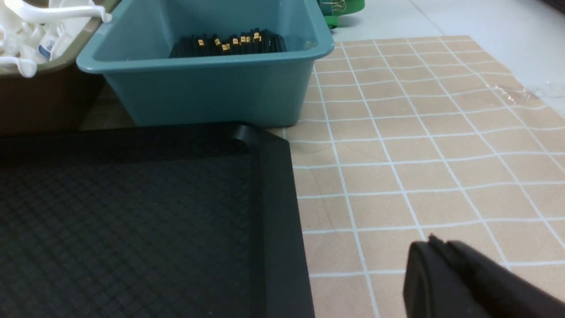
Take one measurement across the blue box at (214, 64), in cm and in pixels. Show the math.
Physical size ≈ 20.1 cm
Edge pixels: (77, 64), (313, 64)
Apparent size = 313 - 77 = 236 px
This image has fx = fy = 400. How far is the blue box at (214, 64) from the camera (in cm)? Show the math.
Distance from the camera = focal length × physical size / apparent size = 400 × 20.1 / 236 = 34.1 cm
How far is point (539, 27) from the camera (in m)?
0.640
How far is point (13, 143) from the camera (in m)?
0.390
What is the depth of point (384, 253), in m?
0.286
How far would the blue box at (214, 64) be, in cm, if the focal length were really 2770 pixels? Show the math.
Distance from the camera = focal length × physical size / apparent size = 2770 × 20.1 / 236 = 235.9 cm
